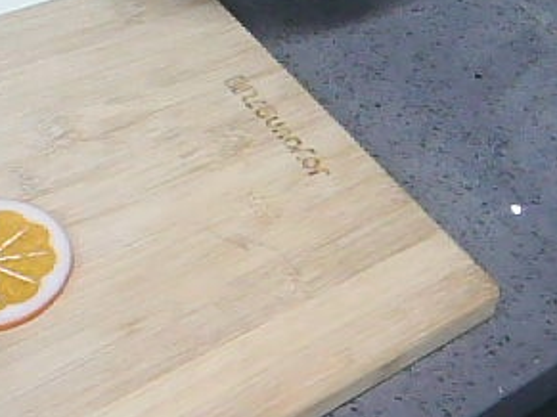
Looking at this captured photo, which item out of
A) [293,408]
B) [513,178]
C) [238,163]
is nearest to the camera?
[293,408]

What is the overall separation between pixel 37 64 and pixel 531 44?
0.244 metres

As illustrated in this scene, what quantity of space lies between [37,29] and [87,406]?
19.8 cm

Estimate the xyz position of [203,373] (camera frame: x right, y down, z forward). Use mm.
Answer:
(-25, 57, 320)

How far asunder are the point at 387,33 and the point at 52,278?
226 millimetres

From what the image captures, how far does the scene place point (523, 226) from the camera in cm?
39.6

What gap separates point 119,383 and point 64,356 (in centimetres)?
2.1

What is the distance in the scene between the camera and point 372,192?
1.252ft

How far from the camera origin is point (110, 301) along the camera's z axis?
0.337 metres

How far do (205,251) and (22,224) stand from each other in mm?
68

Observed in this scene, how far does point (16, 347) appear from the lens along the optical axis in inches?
12.65

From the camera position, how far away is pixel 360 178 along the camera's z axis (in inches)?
15.20

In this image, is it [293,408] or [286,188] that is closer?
[293,408]

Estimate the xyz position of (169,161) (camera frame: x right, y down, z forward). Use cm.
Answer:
(-4.4, -1.9, 38.6)

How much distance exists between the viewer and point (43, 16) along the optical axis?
0.442m

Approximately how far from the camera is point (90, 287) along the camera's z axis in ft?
1.117

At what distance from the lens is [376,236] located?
0.366 metres

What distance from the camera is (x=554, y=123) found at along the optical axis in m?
0.441

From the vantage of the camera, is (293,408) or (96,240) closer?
(293,408)

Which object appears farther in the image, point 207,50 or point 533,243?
point 207,50

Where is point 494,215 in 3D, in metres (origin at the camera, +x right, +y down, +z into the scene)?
(0.093, 0.003, 0.399)

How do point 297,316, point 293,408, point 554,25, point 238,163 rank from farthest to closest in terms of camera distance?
point 554,25
point 238,163
point 297,316
point 293,408

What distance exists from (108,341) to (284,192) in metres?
0.096
